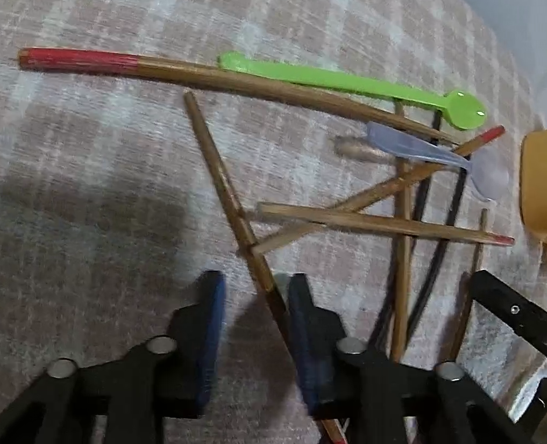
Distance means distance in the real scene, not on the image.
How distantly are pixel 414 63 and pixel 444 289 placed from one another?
0.124 meters

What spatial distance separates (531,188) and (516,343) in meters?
0.139

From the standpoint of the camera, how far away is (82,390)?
0.200ft

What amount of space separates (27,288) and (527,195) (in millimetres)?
315

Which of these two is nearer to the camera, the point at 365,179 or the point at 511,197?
the point at 365,179

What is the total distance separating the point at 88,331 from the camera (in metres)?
0.092

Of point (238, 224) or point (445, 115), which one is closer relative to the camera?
point (238, 224)

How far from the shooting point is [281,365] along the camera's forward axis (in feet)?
0.404

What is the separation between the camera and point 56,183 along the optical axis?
0.282 feet

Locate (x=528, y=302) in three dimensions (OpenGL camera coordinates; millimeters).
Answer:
(146, -48, -143)

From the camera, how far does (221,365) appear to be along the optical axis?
11.3 cm

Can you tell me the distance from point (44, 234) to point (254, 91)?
87 mm

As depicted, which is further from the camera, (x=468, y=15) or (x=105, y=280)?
(x=468, y=15)

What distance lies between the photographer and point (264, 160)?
11.6cm

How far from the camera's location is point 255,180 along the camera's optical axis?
4.51 inches

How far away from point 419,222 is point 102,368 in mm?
142

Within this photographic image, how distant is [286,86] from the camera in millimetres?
117

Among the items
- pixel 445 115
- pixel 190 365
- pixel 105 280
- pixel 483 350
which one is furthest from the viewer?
pixel 483 350

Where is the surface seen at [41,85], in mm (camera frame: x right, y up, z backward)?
(-75, 43, -81)

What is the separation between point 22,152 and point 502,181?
0.267 m

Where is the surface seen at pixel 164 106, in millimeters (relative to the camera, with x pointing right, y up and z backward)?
(-36, 38, -99)

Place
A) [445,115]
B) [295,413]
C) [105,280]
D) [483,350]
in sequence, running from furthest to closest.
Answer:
[483,350], [445,115], [295,413], [105,280]

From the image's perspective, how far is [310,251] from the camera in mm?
126
